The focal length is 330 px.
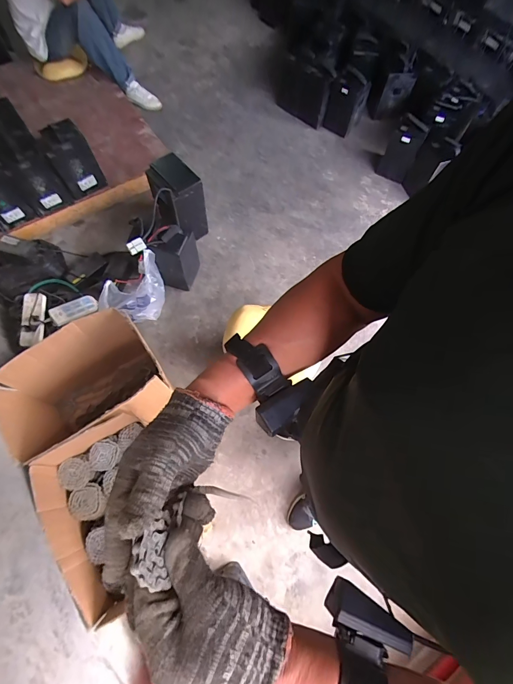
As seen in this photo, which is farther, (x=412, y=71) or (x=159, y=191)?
(x=412, y=71)

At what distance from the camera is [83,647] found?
29.33 inches

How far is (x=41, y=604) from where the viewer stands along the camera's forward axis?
71.5cm

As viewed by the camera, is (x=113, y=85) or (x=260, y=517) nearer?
(x=260, y=517)

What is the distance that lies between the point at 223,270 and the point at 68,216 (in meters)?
0.788

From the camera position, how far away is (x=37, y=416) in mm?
1159

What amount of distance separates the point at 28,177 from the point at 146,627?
1.663 m

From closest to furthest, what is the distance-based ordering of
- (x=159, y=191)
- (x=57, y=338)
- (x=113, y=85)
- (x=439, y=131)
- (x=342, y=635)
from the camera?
(x=342, y=635) < (x=57, y=338) < (x=159, y=191) < (x=439, y=131) < (x=113, y=85)

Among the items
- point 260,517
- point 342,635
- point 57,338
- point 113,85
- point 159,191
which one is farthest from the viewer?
point 113,85

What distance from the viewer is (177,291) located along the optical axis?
152.6 centimetres

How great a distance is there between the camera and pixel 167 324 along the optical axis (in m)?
1.465

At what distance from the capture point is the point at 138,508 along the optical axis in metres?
0.258

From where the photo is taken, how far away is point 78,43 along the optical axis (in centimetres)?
170.6

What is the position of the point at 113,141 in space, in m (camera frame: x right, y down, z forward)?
(-0.716, -1.005, 1.647)

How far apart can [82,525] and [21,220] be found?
52.27 inches

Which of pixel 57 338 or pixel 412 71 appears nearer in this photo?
pixel 57 338

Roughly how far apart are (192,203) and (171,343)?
24.41 inches

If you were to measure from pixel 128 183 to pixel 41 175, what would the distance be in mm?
370

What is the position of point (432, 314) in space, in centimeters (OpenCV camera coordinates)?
(10.8, -1.7, 20.1)

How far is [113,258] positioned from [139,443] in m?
1.365

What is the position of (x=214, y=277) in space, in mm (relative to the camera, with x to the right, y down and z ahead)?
(-203, -311, 1589)

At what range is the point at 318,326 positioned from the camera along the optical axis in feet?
1.128

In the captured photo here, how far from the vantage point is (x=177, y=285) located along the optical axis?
148.6 cm
